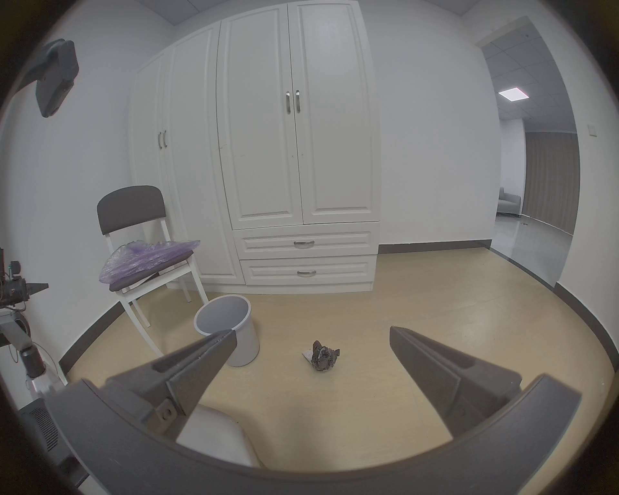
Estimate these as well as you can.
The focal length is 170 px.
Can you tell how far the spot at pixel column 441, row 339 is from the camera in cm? Maybe 58.6 centimetres.
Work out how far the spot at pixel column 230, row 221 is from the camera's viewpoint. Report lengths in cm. 85.9 centimetres, roughly.
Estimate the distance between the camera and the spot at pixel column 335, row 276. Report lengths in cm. Its depth is about 95.6 centimetres.
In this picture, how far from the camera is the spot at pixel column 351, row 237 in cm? About 85.1 centimetres from the camera.
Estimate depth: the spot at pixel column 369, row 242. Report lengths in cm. The spot at pixel column 369, row 242 sits about 85.5 centimetres away.
